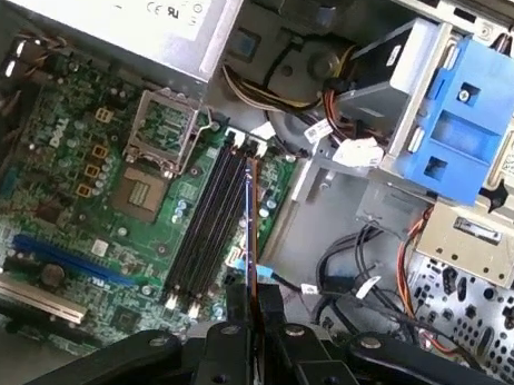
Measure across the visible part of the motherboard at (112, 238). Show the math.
Actual size: about 24.6 cm
Edge pixels: (75, 353), (161, 89)
Size in the image = sqrt((161 - 75)^2 + (353 - 89)^2) = 278 px
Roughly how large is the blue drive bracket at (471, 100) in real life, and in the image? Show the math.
Actual size: about 8.1 cm
Edge pixels: (431, 191), (494, 50)
Size in the image = sqrt((494 - 431)^2 + (191 - 50)^2) = 154 px
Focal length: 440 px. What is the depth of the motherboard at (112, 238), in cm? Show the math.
Distance from the camera = focal length * actual size / size in the image = 440 * 24.6 / 278 = 38.9 cm
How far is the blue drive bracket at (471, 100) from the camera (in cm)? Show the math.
Distance from the camera = focal length * actual size / size in the image = 440 * 8.1 / 154 = 23.1 cm
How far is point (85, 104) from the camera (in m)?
0.379
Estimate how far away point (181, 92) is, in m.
0.348
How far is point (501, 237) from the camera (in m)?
0.246
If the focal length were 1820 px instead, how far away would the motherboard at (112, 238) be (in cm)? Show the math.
Distance from the camera = focal length * actual size / size in the image = 1820 * 24.6 / 278 = 161.1 cm
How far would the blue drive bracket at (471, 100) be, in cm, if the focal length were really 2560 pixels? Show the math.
Distance from the camera = focal length * actual size / size in the image = 2560 * 8.1 / 154 = 134.6 cm
